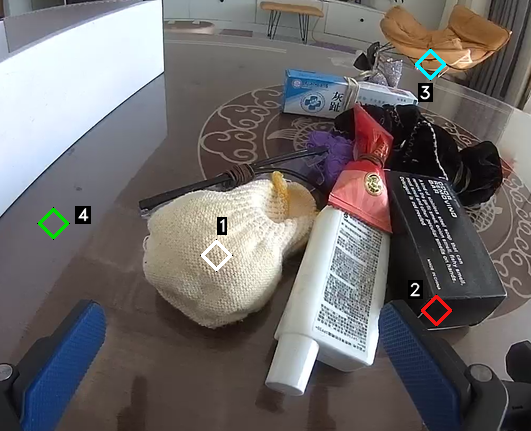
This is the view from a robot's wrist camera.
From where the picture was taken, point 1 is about 131 millimetres away.
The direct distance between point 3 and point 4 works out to 2027 millimetres.
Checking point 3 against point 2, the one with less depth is point 2.
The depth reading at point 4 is 180 millimetres.
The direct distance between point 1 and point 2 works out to 108 millimetres.
